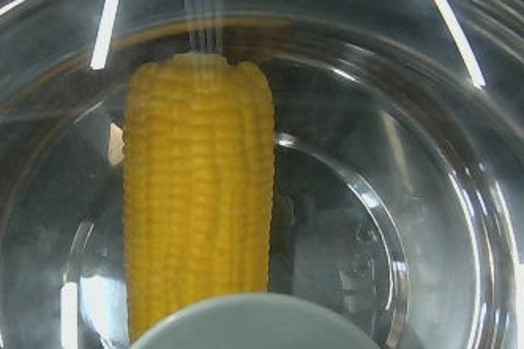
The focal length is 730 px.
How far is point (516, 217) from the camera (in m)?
0.238
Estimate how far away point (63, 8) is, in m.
0.195
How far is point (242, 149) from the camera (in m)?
0.234
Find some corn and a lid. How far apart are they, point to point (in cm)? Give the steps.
Corn: pixel (199, 130), depth: about 23.0 cm
Lid: pixel (486, 202), depth: about 25.4 cm
Difference in the image plane: about 10.2 cm
Depth difference = 25.4 - 23.0 = 2.4 cm
Distance = sqrt(difference in the image plane^2 + depth difference^2) = sqrt(10.2^2 + 2.4^2) = 10.5 cm
